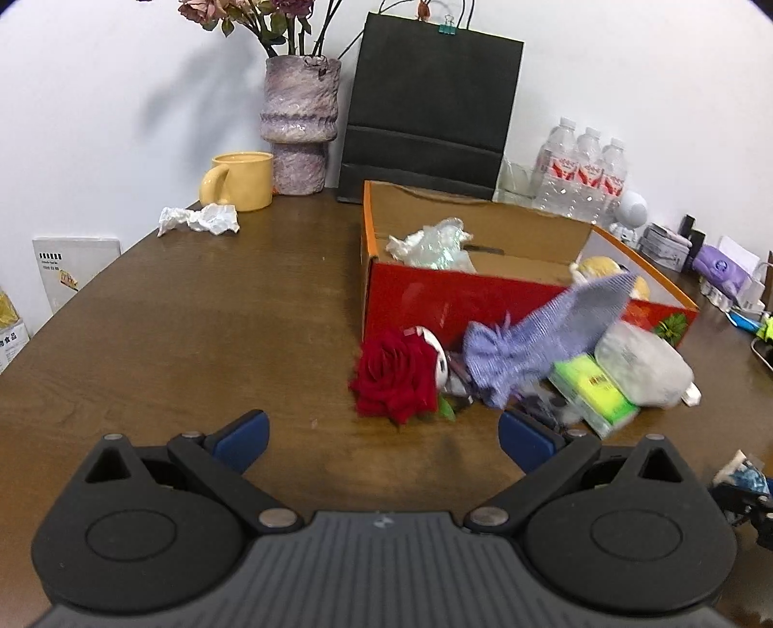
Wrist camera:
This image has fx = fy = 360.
Which side of the white tissue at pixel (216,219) is the inner side, facing the red rose at pixel (393,384), in the image, right or left?
A) right
B) left
-> A
Which direction should the yellow mug be nudged, left or right, to bring it sideways toward the red rose at pixel (393,384) in the picture?
A) right
B) left
-> A
From the point of view of a person staring straight into this camera, is the yellow mug toward their left or right?
A) left
B) right
-> B
Zoomed in at the bottom of this image and scrolling up, which of the yellow mug or the red rose at pixel (393,384) comes into view first?
A) the red rose
B) the yellow mug
-> A
